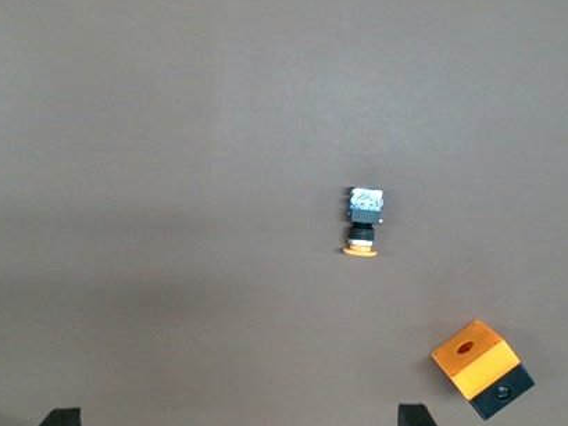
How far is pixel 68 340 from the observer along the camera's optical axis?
63.7 centimetres

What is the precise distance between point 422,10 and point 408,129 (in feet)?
0.438

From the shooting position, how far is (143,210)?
24.52 inches

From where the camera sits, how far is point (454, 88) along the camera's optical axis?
618 millimetres

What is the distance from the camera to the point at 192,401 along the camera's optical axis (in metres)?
0.651

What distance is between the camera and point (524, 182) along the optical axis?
633mm

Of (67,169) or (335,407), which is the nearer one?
(67,169)

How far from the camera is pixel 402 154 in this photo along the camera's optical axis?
2.053 ft

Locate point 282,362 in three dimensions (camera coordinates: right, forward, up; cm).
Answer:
(-0.2, 64.9, -18.2)

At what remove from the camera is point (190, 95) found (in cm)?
61.0

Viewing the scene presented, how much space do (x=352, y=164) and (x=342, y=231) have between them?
0.079 m

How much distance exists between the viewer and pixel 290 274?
637mm

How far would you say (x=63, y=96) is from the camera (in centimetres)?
60.5

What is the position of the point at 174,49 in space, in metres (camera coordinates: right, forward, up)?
(-0.123, 0.603, 0.184)

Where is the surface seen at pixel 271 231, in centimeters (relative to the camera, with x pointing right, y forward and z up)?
(-1.5, 63.1, -2.1)

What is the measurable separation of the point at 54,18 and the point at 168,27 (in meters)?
0.127

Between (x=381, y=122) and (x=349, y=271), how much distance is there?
0.581 ft

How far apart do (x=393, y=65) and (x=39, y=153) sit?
1.368 ft

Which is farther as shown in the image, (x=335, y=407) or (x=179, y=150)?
(x=335, y=407)

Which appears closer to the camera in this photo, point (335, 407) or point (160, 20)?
point (160, 20)

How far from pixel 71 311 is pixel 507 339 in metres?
0.527
